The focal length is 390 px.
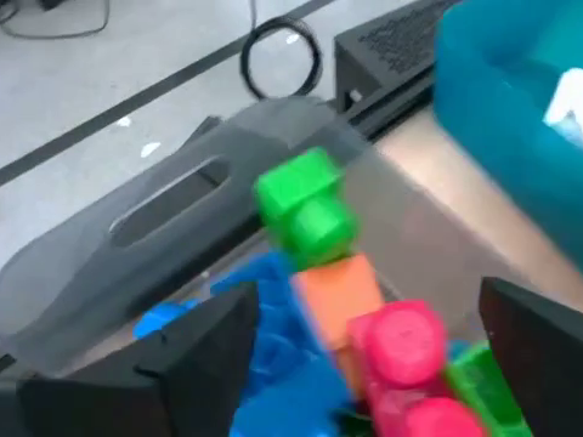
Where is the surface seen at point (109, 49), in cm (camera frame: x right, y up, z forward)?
(-74.1, 69.6, 169.3)

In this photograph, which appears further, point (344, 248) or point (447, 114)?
point (447, 114)

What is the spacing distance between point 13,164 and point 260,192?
159.7cm

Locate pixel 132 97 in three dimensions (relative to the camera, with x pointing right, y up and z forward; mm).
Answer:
(-591, 454, 1542)

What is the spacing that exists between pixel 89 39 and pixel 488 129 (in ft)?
6.337

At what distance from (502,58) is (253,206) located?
202 millimetres

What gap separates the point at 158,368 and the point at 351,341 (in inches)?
3.26

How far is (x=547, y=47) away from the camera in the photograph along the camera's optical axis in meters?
0.262

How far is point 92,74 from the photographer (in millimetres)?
1628

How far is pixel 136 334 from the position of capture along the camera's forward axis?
0.514 ft

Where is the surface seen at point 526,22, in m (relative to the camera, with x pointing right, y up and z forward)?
(0.155, 0.130, 0.244)

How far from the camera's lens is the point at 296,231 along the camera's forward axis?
0.152m

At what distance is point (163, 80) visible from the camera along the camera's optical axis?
5.150ft

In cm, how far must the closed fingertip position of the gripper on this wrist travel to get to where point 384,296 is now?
8.8

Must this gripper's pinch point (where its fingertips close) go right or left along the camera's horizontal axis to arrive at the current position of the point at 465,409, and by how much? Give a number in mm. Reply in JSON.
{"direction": "right", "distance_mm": 30}

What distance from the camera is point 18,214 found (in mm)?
1340

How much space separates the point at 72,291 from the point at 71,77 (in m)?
1.765

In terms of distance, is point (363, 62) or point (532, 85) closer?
point (532, 85)

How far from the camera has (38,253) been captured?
148mm

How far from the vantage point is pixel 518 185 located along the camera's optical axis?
21.0 cm

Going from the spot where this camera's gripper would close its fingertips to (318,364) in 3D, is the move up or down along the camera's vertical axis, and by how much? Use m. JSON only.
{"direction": "down", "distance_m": 0.028}

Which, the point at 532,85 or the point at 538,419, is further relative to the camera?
the point at 532,85

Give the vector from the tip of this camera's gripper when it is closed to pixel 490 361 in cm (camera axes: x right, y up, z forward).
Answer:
(3.9, -2.3, 0.4)

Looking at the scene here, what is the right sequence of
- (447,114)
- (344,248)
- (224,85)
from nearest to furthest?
1. (344,248)
2. (447,114)
3. (224,85)

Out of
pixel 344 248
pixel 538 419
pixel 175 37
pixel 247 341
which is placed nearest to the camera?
pixel 538 419

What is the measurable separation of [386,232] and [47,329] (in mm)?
138

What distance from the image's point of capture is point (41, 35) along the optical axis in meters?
1.777
